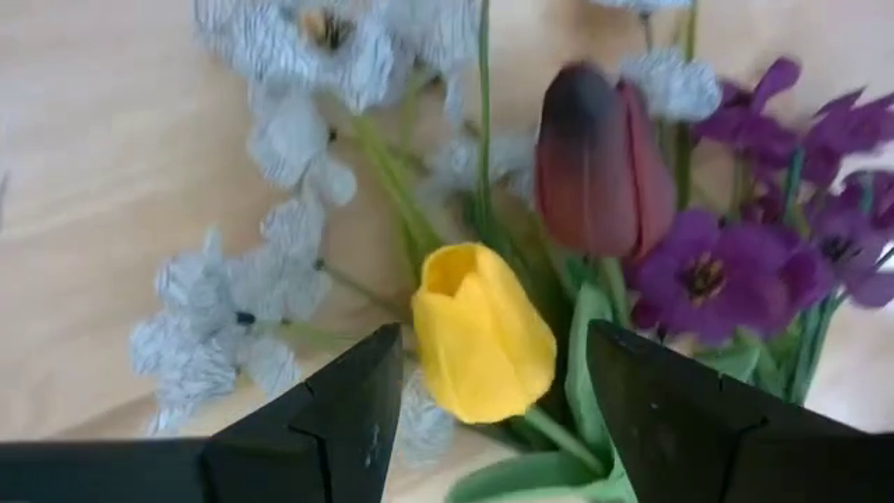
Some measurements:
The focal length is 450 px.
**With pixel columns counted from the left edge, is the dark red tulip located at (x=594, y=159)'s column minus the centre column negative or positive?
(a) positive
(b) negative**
(a)

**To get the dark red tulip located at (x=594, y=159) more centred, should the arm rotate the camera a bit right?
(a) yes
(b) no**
(a)

